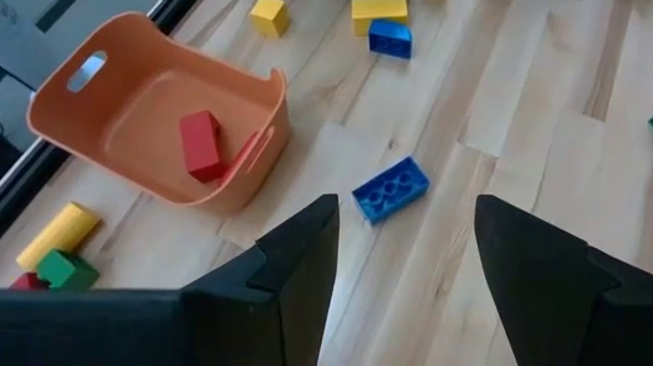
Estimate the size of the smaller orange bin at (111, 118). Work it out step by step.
Physical size ≈ 21.2 cm
Opposite edges: (62, 66), (276, 158)
Apparent size = sqrt((276 - 62)^2 + (158 - 66)^2) = 233 px
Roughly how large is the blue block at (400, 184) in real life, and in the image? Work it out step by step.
Physical size ≈ 6.5 cm
Opposite edges: (361, 209), (422, 171)
Apparent size = sqrt((422 - 361)^2 + (209 - 171)^2) = 72 px
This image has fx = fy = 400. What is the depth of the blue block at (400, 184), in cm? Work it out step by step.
Distance = focal length * physical size / apparent size = 400 * 6.5 / 72 = 36.1 cm
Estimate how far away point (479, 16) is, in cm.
47.0
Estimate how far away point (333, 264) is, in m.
0.10
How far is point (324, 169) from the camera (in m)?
0.39
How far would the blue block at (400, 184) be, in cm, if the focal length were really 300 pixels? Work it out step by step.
Distance = focal length * physical size / apparent size = 300 * 6.5 / 72 = 27.1 cm
